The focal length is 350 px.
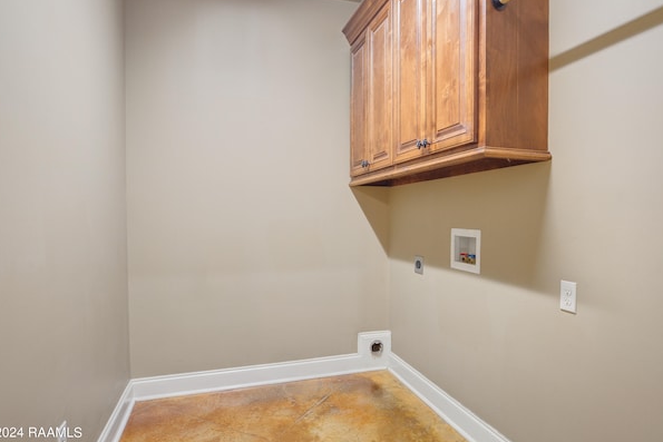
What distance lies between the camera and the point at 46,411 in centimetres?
121

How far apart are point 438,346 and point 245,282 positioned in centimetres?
137

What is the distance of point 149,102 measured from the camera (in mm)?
2338

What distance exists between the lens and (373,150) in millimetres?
2225

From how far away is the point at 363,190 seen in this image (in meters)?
2.76

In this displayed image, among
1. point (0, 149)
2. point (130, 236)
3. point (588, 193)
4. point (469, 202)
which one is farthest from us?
point (130, 236)

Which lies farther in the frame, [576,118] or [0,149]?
[576,118]

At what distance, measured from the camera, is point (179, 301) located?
7.98 feet

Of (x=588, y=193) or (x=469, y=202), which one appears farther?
(x=469, y=202)

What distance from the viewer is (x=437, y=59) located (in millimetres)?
1534

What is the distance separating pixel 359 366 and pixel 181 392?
1.27 metres

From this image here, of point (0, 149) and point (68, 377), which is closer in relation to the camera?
point (0, 149)

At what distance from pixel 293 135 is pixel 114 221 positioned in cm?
129

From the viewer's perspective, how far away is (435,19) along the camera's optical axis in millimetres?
1546

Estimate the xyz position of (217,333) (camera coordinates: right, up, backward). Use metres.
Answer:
(-0.80, -0.79, -2.49)

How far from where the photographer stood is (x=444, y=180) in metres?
2.12

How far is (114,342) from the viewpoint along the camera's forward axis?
200 cm

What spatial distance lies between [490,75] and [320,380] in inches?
89.1

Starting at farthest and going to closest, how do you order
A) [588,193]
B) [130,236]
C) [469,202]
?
[130,236] → [469,202] → [588,193]

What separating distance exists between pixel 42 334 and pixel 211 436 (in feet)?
3.74

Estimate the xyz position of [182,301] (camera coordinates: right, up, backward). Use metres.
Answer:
(-1.02, -0.55, -2.44)

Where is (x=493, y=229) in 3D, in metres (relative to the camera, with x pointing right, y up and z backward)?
(0.80, -0.04, -1.73)

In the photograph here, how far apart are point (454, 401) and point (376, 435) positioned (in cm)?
49
